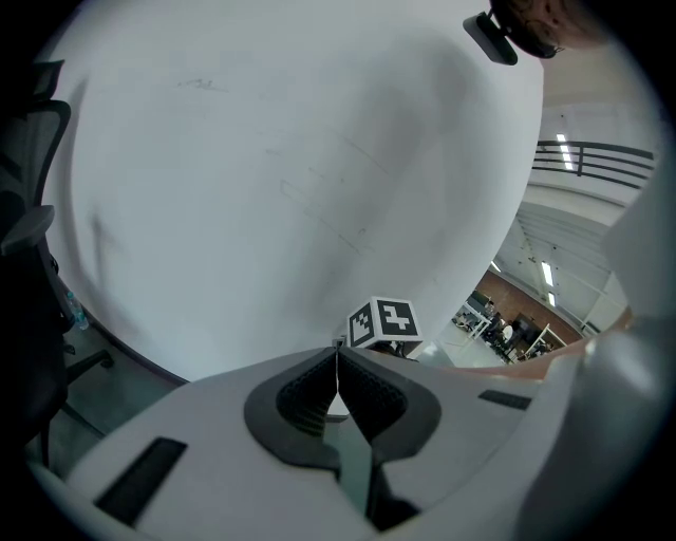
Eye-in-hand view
distance camera the white wall at (263, 159)
Tell me briefly.
That's 21.2 cm.
How far from the camera would you say pixel (471, 186) is? Tell me briefly.
It's roughly 26.5 cm from the lens.
Tell me: pixel (377, 213) or pixel (383, 337), which is nearer the camera? Tell me briefly.
Pretty sure it's pixel (383, 337).
Tell me the distance from the camera to pixel (333, 194). Tell me briefly.
Estimated at 24.5 cm.
From the camera, how far is pixel (414, 185)? Tell me briefly.
It's about 25.4 cm away.
